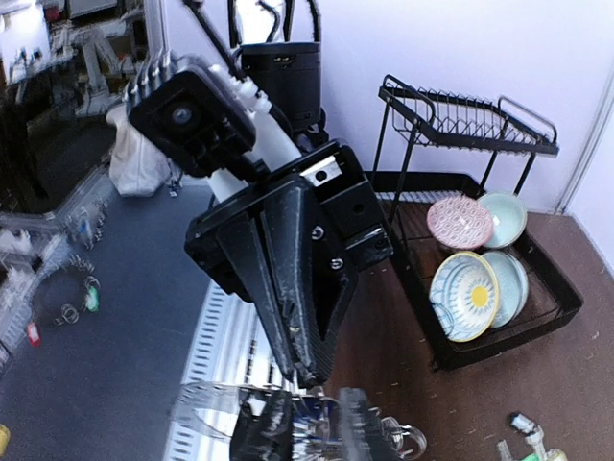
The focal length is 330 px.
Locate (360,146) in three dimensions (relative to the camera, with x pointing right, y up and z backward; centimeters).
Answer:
(10.2, 17.0, -66.4)

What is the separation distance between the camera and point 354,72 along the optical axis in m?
0.566

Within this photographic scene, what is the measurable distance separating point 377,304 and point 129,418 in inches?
15.23

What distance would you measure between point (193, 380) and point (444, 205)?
0.491m

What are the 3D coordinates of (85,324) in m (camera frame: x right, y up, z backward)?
(-0.355, -0.151, -0.414)

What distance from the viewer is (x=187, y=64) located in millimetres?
96

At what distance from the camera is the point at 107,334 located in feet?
1.334

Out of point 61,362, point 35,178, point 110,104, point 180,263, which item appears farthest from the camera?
point 35,178

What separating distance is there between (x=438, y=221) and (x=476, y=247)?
80 millimetres

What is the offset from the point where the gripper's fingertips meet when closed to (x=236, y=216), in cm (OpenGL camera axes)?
(-3.6, 6.0, -5.5)

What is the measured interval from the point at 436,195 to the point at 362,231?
0.583 meters

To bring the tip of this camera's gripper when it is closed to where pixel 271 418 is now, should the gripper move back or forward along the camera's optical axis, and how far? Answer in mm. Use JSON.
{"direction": "back", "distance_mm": 18}

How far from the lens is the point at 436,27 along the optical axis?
49.4cm

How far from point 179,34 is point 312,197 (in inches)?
22.93

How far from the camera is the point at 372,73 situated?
0.565 meters

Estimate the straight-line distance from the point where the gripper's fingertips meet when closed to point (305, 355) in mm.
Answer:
17

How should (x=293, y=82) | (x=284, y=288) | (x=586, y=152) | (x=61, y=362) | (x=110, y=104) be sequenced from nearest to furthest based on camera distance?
(x=284, y=288)
(x=293, y=82)
(x=61, y=362)
(x=586, y=152)
(x=110, y=104)

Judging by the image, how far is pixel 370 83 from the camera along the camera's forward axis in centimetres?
57.8

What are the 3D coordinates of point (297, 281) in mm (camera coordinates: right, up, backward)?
(-5, -20, -118)

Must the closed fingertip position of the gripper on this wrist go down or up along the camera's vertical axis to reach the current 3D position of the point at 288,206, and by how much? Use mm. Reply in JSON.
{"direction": "up", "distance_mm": 64}

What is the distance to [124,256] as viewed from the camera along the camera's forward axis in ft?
1.720

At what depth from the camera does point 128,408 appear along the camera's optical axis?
1.083ft

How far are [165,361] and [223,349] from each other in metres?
0.084

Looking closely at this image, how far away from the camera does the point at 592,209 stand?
612 mm

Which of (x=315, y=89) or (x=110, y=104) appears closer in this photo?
(x=315, y=89)

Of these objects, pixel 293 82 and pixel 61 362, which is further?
pixel 61 362

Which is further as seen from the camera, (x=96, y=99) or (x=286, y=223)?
(x=96, y=99)
